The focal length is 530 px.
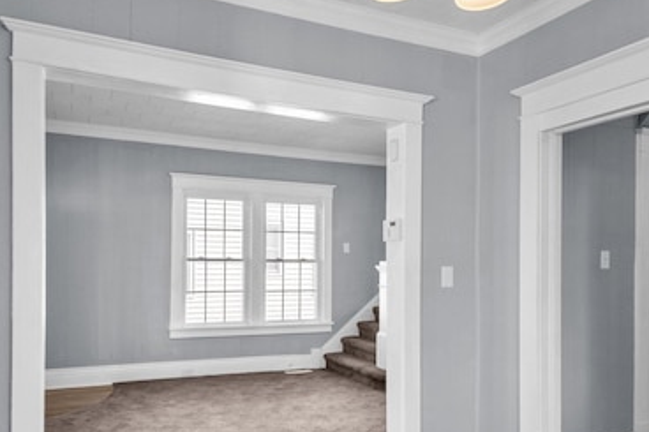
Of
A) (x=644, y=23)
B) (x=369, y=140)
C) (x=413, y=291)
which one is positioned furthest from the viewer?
(x=369, y=140)

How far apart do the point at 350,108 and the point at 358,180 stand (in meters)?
4.05

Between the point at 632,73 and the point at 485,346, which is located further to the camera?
the point at 485,346

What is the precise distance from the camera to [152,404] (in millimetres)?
4671

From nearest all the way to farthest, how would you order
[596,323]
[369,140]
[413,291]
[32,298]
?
[32,298]
[413,291]
[596,323]
[369,140]

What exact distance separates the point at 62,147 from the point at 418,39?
399 centimetres

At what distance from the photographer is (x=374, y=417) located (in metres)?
4.51

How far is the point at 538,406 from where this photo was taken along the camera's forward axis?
2875mm

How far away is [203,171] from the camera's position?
6138mm

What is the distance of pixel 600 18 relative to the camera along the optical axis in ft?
9.18

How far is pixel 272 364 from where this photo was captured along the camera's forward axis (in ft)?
20.6

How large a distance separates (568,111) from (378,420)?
9.37 feet

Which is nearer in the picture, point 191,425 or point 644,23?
point 644,23

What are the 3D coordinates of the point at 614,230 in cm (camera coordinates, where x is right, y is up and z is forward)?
(198, -12, 382)

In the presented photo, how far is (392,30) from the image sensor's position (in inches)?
127

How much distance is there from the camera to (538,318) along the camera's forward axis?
9.58 ft

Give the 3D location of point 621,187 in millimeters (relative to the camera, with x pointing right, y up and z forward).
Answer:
(2037, 175, 3866)

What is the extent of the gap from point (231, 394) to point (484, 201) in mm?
3218

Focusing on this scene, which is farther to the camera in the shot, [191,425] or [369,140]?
[369,140]

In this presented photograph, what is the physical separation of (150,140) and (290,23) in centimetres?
341

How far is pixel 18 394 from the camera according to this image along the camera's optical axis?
2131mm

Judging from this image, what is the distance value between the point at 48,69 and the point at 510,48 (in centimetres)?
251

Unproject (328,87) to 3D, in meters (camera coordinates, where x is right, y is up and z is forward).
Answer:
(0.01, 0.70, 3.00)
